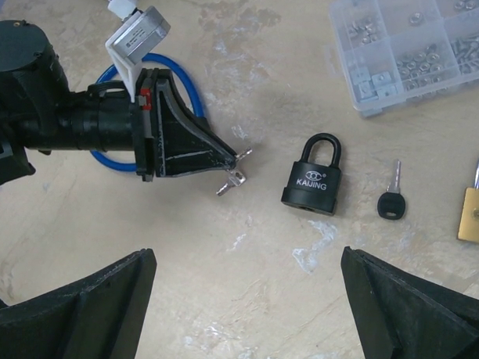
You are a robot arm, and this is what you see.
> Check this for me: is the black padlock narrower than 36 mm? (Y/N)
N.
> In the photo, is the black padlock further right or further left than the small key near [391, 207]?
Left.
